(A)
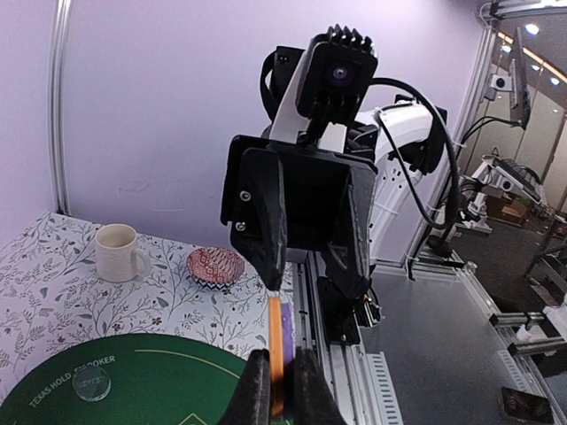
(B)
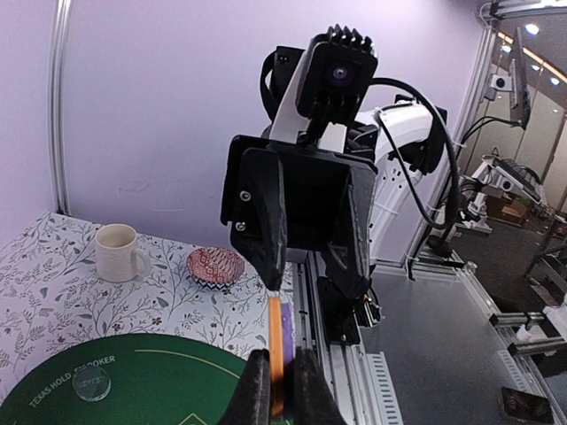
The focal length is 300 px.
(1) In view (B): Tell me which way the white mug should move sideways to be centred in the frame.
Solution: right
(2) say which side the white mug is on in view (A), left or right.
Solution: left
